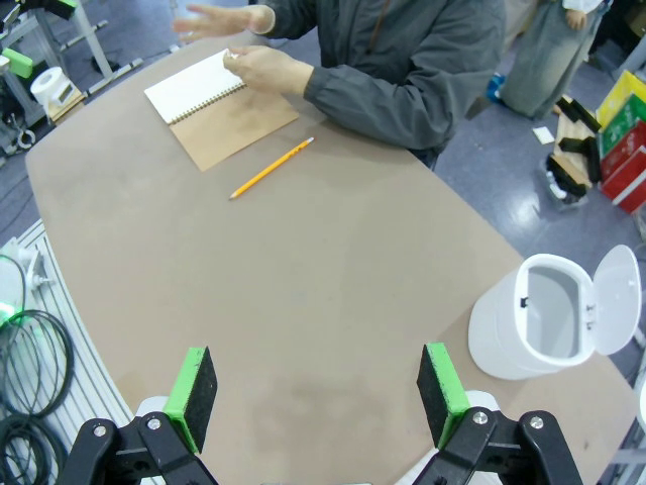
From where the picture was taken, the bin at (545, 323) is about 46 cm away.
Point (318, 462) sits 41 cm from the camera.
Measured from the camera, point (436, 416) is 10 cm away.
From the viewpoint of this photo, point (578, 114) is 191 cm away.
Between point (169, 223) and point (241, 435), the one that comes first in depth is point (241, 435).
From the lens, point (160, 312) is about 48 cm away.
The camera is separated from point (443, 332) by 48 cm.
